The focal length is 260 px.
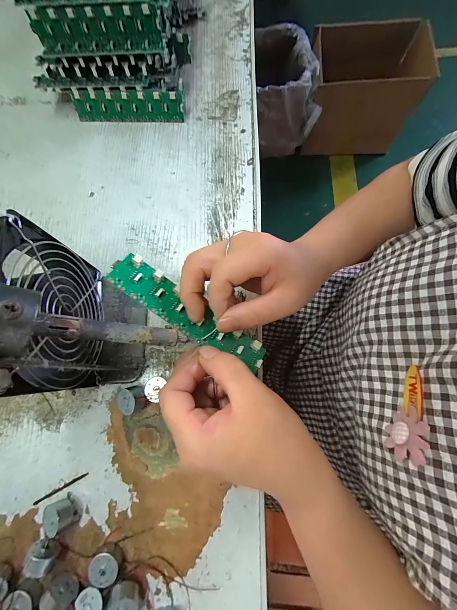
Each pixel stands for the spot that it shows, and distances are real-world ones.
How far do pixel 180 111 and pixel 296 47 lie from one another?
957mm

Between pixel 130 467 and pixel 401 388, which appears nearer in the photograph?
pixel 401 388

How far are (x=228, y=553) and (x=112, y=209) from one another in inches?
14.09

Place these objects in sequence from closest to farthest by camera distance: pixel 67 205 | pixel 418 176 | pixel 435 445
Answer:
pixel 435 445 < pixel 418 176 < pixel 67 205

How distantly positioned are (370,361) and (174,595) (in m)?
0.251

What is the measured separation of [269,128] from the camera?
941 millimetres

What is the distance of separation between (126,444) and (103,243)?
21.0 cm

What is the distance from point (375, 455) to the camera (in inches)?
7.90

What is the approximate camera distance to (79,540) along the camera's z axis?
0.226 metres

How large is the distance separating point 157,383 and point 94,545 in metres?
0.145

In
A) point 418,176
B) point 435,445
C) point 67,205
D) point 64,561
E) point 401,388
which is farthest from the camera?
point 67,205

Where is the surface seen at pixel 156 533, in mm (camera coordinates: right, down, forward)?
(-62, 198, 226)

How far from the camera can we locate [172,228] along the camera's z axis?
296 millimetres

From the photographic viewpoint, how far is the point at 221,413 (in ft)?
0.539

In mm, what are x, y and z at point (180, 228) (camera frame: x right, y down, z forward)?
(-54, -87, 296)

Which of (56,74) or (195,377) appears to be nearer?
(195,377)

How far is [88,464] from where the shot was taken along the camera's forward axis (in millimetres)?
240

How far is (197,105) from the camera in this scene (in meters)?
0.340

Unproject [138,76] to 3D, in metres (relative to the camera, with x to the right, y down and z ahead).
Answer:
(-0.108, -0.273, 0.312)

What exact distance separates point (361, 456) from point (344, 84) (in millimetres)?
1072

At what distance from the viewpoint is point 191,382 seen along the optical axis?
17.8 centimetres

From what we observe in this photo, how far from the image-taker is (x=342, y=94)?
865mm

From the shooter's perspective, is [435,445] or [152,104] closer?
[435,445]
